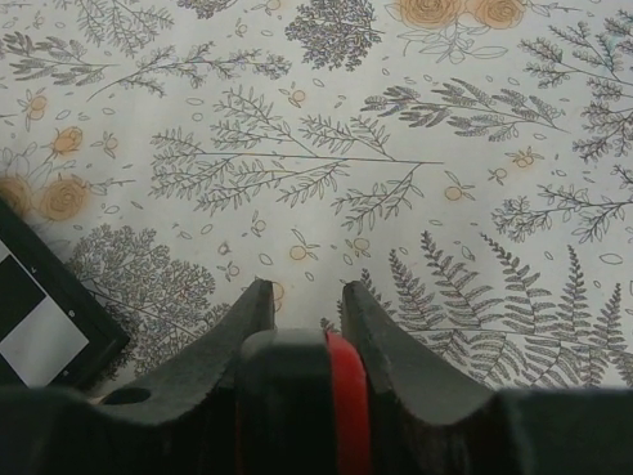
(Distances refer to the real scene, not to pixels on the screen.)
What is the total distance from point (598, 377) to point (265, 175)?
0.197 meters

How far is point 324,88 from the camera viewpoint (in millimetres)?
328

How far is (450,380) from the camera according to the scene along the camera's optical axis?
8.1 cm

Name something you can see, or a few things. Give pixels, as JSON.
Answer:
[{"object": "red band", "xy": [351, 413]}]

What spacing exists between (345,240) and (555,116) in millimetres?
134

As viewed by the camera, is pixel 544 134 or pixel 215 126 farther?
pixel 215 126

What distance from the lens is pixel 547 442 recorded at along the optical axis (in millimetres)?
33

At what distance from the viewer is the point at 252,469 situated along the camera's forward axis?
3.35 inches

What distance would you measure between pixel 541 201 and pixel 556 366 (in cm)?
8.4

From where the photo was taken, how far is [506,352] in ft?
0.879

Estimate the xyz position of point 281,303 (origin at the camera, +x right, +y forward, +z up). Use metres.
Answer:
(-0.018, 0.290, -0.034)

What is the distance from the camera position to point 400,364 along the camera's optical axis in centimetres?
8.8

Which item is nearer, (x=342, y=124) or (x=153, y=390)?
(x=153, y=390)

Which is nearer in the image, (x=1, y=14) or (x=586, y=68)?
(x=586, y=68)

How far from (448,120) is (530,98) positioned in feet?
0.155

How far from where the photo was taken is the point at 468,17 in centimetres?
33.2

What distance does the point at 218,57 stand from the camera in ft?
1.135

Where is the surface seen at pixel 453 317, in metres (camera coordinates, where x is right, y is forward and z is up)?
(0.068, 0.276, -0.039)
